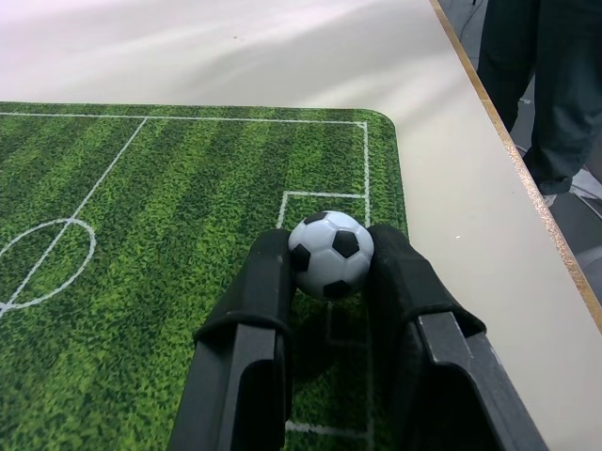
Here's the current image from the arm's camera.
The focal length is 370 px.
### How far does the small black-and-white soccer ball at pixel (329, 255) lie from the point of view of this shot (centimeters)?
8.2 centimeters from the camera.

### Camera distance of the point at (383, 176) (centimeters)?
I'd say 13.8 centimeters.

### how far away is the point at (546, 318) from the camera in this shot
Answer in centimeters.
About 9.6 centimeters from the camera.

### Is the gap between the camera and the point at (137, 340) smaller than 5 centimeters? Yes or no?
No

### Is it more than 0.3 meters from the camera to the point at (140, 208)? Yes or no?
No

